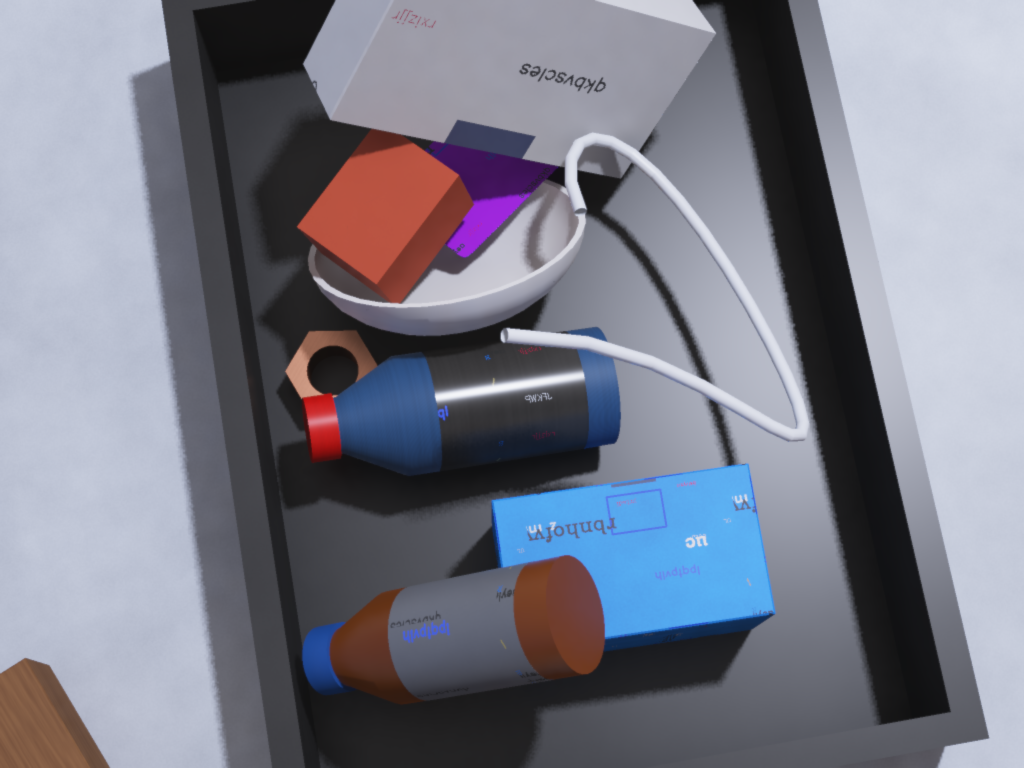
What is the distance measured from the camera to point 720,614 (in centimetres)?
77.1

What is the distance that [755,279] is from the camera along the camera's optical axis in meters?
0.882

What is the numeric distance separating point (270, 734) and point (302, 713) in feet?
0.093

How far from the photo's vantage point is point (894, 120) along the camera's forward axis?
0.904 m

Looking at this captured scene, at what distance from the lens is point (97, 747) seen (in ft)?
2.719

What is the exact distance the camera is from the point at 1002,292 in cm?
88.4

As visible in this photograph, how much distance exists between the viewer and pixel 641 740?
0.831 m

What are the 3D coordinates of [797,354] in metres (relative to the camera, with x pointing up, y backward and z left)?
(0.014, -0.873, -0.138)

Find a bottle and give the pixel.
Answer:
(464,635)

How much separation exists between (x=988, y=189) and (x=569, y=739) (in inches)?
13.43

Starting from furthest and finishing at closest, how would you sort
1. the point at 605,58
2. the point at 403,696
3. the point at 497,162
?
the point at 497,162, the point at 605,58, the point at 403,696

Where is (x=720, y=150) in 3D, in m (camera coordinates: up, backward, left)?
(0.116, -0.897, -0.104)

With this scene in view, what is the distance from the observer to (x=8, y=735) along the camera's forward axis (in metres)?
0.787

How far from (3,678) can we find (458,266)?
0.924 feet

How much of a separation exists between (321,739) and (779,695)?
21.3 cm

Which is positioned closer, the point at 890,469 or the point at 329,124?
the point at 890,469

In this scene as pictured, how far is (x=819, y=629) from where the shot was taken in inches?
33.21

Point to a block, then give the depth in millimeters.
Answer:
[387,213], 793 millimeters

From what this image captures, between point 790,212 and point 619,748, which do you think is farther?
point 790,212
